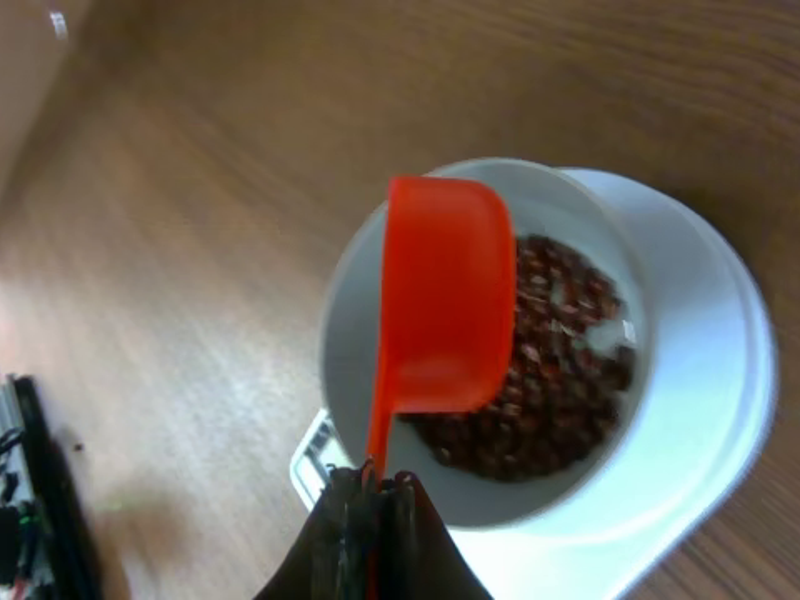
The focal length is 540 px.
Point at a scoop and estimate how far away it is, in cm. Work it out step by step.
Position in the image: (449, 239)
Edges: (380, 327), (510, 337)
Span in the image = √((510 - 380)² + (337 - 327)²) = 130 px
Physical span ≈ 2.4 cm
Depth = focal length × physical span / span in the image = 540 × 2.4 / 130 = 10.0 cm
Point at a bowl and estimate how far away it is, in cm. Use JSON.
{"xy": [557, 210], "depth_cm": 18.8}
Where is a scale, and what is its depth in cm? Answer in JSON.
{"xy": [590, 564], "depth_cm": 19.4}
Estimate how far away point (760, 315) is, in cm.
18.0
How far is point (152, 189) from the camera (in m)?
0.514
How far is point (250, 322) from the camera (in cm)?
37.9
